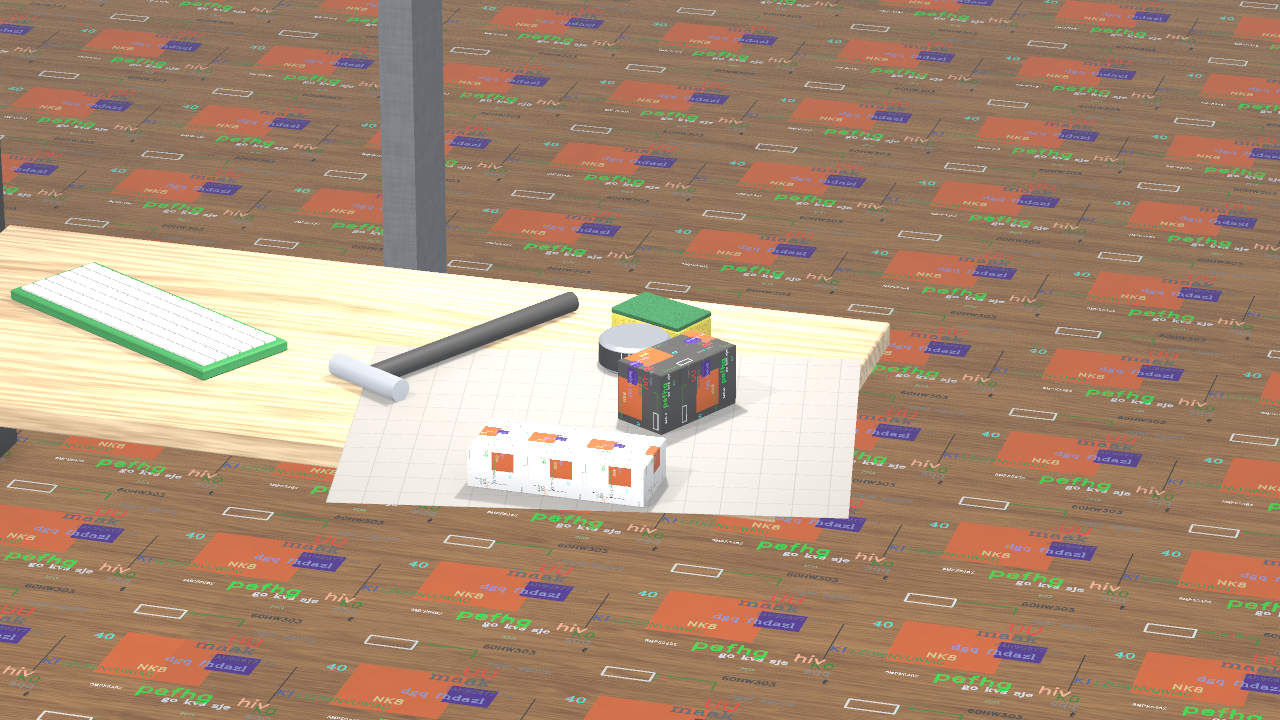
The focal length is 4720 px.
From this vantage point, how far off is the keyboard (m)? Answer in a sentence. Its depth is about 5.6 metres.
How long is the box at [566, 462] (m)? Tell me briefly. 0.2 metres.
